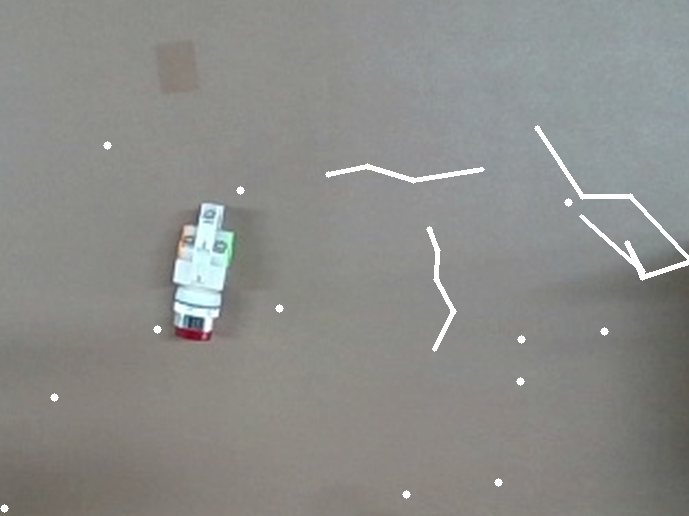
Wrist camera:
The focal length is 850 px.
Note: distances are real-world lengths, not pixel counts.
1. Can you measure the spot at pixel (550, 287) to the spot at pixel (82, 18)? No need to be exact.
33 centimeters.
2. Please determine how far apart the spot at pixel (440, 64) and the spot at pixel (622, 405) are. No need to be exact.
24 centimeters.
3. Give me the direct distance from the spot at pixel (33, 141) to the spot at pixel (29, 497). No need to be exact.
23 centimeters.
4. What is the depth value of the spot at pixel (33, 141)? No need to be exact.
52 centimeters.
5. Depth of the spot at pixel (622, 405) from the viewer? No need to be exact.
56 centimeters.
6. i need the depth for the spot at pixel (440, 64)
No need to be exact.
53 centimeters.
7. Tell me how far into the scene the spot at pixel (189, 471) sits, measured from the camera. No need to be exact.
54 centimeters.
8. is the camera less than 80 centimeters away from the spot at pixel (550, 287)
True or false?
True.
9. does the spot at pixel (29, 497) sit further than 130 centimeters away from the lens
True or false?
False.
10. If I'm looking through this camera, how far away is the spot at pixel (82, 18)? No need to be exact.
52 centimeters.
